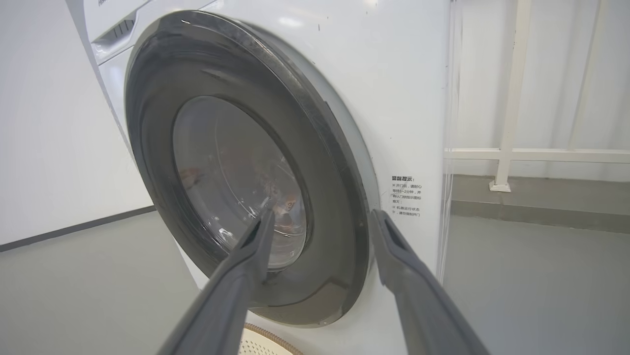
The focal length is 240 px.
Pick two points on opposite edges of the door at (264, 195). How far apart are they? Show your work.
Physical span ≈ 40.0 cm
Edge pixels: (158, 19), (339, 317)
Apparent span = √((339 - 158)² + (317 - 19)²) = 349 px
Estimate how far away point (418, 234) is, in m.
0.25
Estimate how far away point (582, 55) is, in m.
0.70
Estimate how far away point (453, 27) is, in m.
0.18
